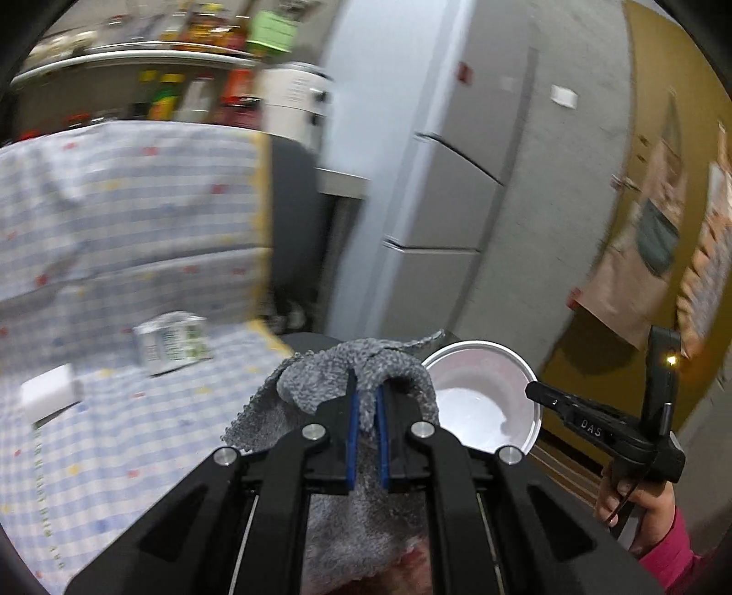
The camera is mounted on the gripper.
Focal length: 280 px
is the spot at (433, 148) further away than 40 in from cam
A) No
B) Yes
A
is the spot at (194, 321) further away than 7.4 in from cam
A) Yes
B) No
A
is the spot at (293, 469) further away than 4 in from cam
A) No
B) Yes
A
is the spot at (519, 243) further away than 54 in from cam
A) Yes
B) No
B
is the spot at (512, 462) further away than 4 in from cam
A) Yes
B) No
B
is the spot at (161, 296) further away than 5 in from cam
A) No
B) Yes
B
